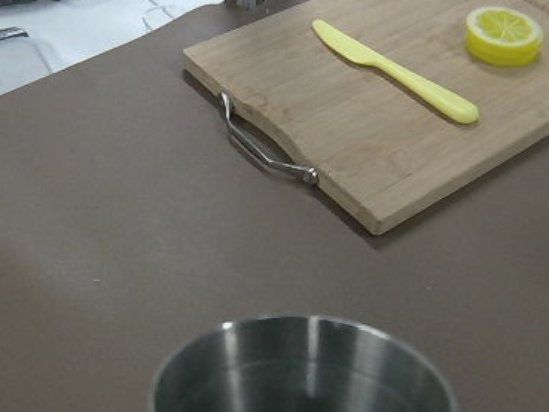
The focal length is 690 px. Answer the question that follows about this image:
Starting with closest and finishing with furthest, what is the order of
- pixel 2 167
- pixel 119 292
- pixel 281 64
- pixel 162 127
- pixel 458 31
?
pixel 119 292 < pixel 2 167 < pixel 162 127 < pixel 281 64 < pixel 458 31

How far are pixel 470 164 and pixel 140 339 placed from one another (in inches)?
10.29

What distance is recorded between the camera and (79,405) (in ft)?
1.211

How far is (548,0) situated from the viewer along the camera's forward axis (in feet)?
2.168

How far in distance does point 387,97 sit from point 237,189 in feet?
0.478

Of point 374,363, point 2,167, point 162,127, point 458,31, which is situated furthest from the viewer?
point 458,31

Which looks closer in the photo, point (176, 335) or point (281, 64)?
point (176, 335)

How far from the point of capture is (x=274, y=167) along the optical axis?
1.647ft

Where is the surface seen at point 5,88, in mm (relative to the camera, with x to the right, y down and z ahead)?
(-264, -115, 669)

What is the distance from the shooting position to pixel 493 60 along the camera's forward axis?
580mm

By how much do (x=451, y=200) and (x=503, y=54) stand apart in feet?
0.506

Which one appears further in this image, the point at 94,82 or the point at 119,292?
the point at 94,82

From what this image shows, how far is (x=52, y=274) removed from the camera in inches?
16.92

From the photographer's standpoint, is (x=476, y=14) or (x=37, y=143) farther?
(x=476, y=14)

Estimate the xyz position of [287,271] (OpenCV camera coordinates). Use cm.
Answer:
(0.8, 4.2, 44.2)

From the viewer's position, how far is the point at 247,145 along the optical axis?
518mm

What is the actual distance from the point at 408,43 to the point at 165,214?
0.270 m

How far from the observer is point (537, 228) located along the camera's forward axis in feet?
1.576

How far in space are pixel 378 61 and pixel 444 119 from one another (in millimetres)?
78

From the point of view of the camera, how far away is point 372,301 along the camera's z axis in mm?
430

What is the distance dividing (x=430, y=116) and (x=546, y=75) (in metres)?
0.118

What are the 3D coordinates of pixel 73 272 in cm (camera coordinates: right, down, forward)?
(-12.8, 4.2, 43.2)

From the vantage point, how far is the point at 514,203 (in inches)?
19.55
